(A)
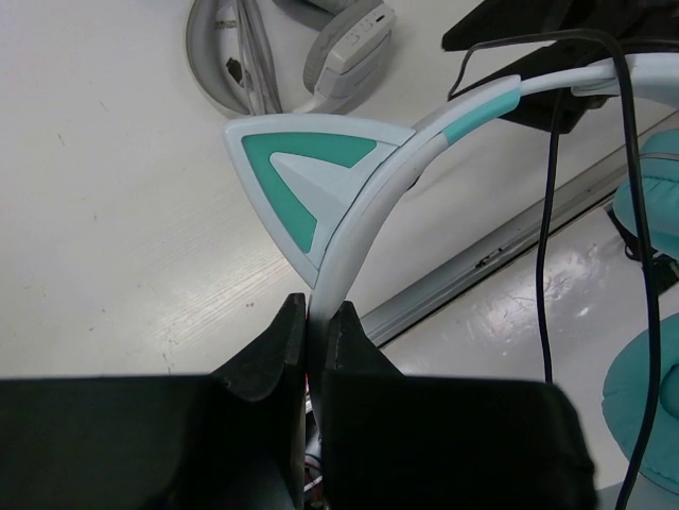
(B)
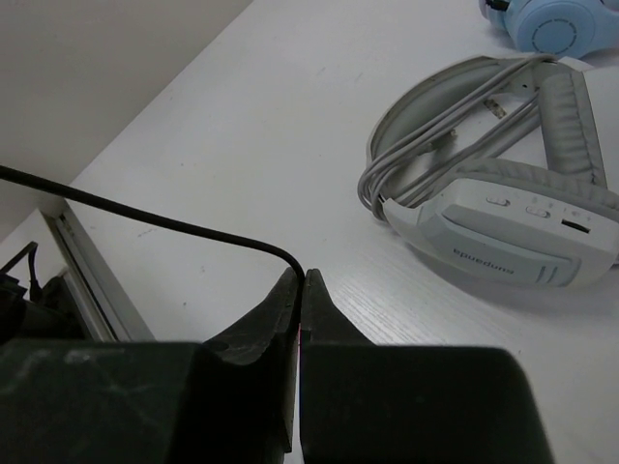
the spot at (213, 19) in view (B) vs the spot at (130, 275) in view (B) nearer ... the spot at (130, 275) in view (B)
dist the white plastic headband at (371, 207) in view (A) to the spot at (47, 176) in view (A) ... 52.4 centimetres
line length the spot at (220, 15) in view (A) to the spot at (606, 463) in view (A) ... 70.5 centimetres
